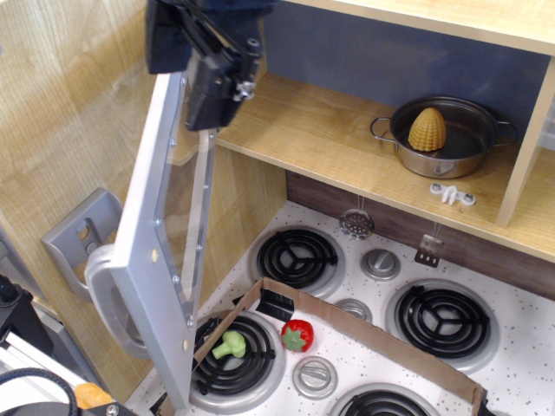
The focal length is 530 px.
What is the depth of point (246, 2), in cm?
27.4
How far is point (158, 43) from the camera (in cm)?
31.2
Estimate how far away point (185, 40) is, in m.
0.321
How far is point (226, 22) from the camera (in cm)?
26.3
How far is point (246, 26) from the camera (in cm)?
26.6
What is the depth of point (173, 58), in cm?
32.6
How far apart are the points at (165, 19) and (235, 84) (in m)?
0.073
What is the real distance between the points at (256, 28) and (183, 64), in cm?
8.3
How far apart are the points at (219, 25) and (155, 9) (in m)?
0.057
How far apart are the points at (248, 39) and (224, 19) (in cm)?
1.8
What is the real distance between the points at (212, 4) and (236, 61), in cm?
3.0
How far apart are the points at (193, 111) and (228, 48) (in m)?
0.041
